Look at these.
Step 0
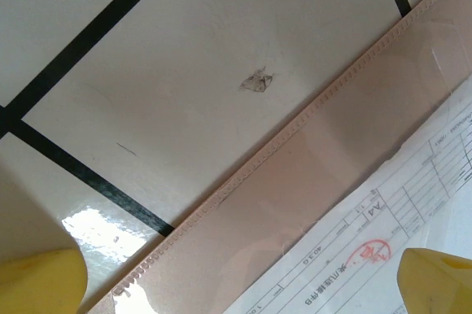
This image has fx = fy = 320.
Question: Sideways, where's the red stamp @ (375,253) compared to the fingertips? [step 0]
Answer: 58 mm right.

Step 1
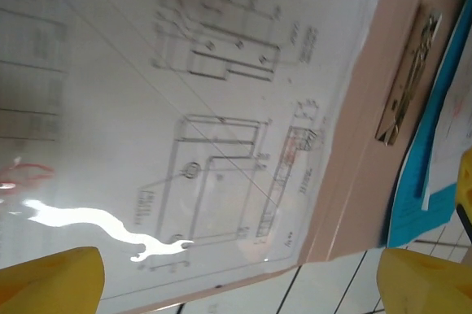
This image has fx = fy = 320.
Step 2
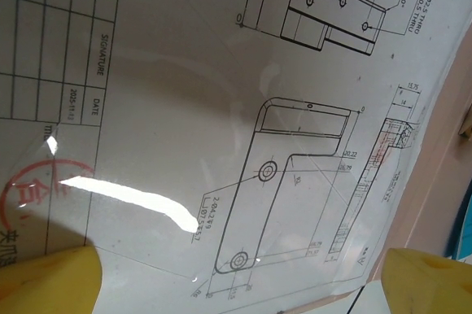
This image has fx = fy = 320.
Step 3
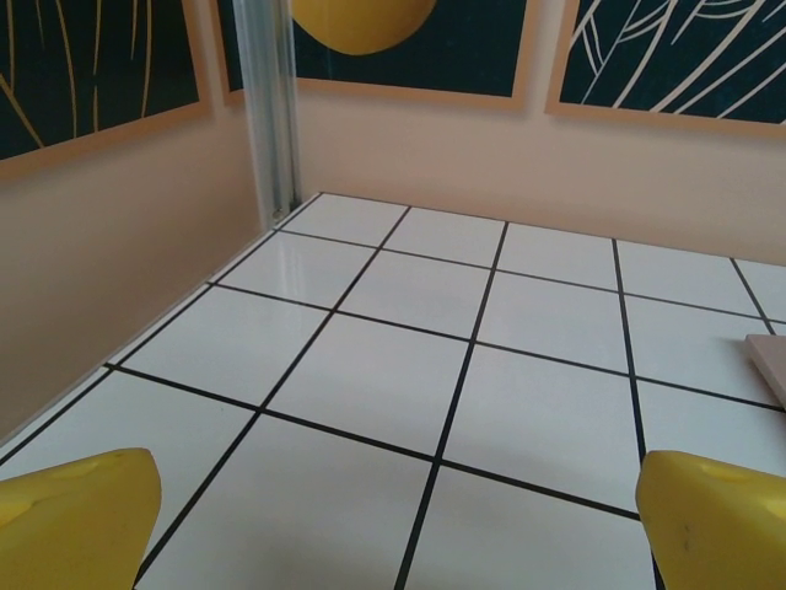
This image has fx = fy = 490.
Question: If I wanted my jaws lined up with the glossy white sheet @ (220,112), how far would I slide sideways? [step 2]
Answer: 6 mm left.

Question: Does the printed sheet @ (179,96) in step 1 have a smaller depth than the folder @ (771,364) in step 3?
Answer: Yep.

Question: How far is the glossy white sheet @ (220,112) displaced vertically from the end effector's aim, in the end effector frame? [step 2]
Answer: 38 mm up.

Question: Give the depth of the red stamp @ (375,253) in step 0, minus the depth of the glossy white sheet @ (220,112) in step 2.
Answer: 39 mm.

